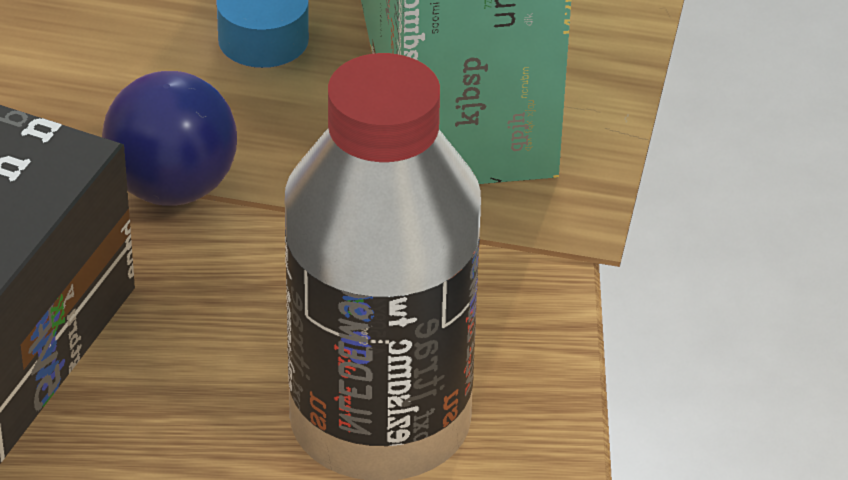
Q1. How far away from the viewer does point (836, 321) sit? Use centimeters.
A1. approx. 191.0 cm

Q2. Say the depth of the ball at (172, 136). Use centimeters.
A2. approx. 83.7 cm

Q3. distance camera the cap at (262, 31)
Use centimeters.
A3. approx. 90.7 cm

Q4. i need the depth for the bottle at (381, 278)
Use centimeters.
A4. approx. 73.0 cm

Q5. Can you see whether point (364, 32) or point (5, 326) is farther from the camera?
A5. point (364, 32)

